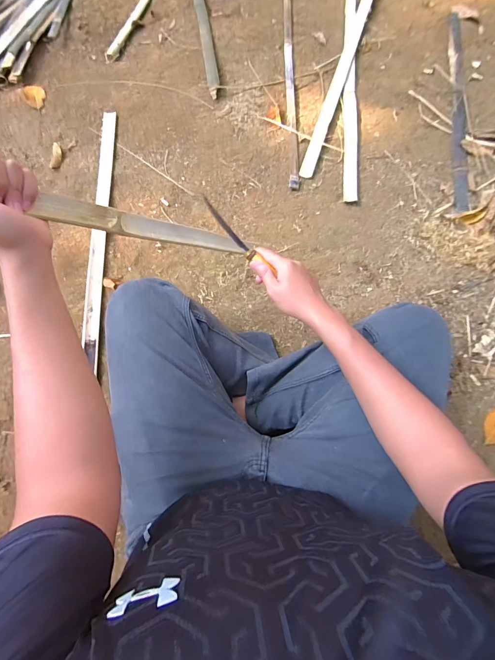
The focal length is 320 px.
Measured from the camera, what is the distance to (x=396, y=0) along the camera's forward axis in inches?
44.01

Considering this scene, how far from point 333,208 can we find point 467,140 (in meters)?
0.452

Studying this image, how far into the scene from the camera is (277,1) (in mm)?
1088

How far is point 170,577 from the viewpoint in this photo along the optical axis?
9.71 inches

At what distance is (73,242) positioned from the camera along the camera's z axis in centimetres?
84.9

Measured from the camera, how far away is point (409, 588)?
0.238 meters

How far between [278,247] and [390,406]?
527 mm

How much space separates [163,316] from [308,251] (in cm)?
46.7

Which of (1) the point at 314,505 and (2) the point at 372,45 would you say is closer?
(1) the point at 314,505

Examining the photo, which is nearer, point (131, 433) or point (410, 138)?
point (131, 433)

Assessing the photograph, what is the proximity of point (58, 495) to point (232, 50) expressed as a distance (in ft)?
4.380

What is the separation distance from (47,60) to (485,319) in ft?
5.178

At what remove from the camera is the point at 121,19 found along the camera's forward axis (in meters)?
1.070

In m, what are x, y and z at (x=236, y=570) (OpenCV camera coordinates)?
(-0.010, 0.173, 0.258)

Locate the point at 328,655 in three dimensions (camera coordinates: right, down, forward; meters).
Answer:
(0.042, 0.172, 0.197)

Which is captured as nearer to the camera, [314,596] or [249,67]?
[314,596]

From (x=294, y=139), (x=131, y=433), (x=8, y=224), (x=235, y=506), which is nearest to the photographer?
(x=8, y=224)

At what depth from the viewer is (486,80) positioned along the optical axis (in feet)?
3.368

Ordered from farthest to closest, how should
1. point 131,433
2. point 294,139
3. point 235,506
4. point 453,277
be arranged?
point 294,139, point 453,277, point 131,433, point 235,506

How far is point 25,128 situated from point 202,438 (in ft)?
3.734

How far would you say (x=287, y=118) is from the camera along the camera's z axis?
938mm

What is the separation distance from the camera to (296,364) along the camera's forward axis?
658 mm

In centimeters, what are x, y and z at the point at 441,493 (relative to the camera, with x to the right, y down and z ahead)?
(21.8, 18.2, 41.1)
